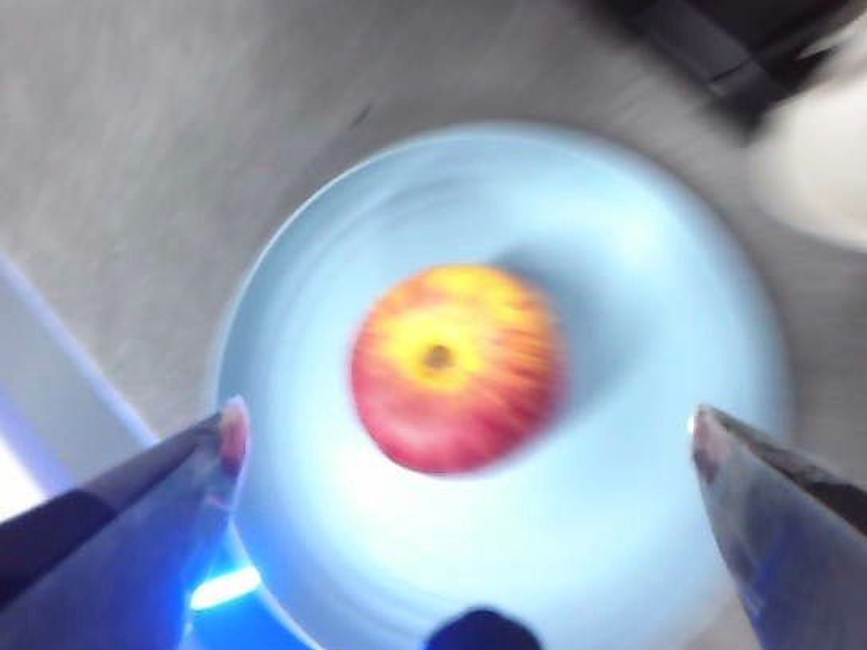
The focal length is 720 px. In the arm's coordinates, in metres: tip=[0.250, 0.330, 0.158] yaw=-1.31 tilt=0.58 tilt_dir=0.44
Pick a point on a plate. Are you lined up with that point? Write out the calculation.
Plate: at (651, 306)
Spot straight below the gripper: (497, 427)
Gap right in the image ~ 0.052 m
Gap up in the image ~ 0.045 m
Image right, in the arm's axes = (cos(yaw), sin(yaw)) = (cos(-1.31), sin(-1.31)) = (0.258, -0.966)
Image up, in the arm's axes = (-sin(yaw), cos(yaw)) = (0.966, 0.258)
Move = gap right * image right + gap up * image up = 0.052 * (0.258, -0.966) + 0.045 * (0.966, 0.258) = (0.057, -0.039) m
New position = tip + move = (0.250, 0.330) + (0.057, -0.039) = (0.307, 0.291) m
Length of the move = sqrt(0.057**2 + (-0.039)**2) = 0.069 m
Lined up (within 0.02 m)? 0.069 >= 0.02, so no
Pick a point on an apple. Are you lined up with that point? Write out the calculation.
Apple: at (456, 365)
Spot straight below the gripper: (497, 427)
Gap right in the image ~ -0.012 m
Gap up in the image ~ 0.017 m
Image right, in the arm's axes = (cos(yaw), sin(yaw)) = (cos(-1.31), sin(-1.31)) = (0.258, -0.966)
Image up, in the arm's axes = (-sin(yaw), cos(yaw)) = (0.966, 0.258)
Move = gap right * image right + gap up * image up = -0.012 * (0.258, -0.966) + 0.017 * (0.966, 0.258) = (0.013, 0.016) m
New position = tip + move = (0.250, 0.330) + (0.013, 0.016) = (0.263, 0.346) m
Length of the move = sqrt(0.013**2 + 0.016**2) = 0.021 m
Lined up (within 0.02 m)? 0.021 >= 0.02, so no
